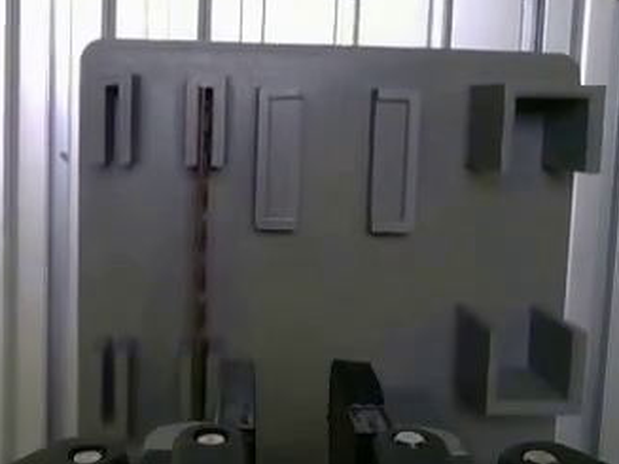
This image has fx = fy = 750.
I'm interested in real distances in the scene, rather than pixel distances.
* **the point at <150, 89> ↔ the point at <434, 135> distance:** 4.6 in
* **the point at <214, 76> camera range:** 11.3 in
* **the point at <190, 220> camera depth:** 12.0 in
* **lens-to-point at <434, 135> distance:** 12.4 in
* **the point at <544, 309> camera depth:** 12.9 in
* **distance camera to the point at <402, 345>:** 12.8 in
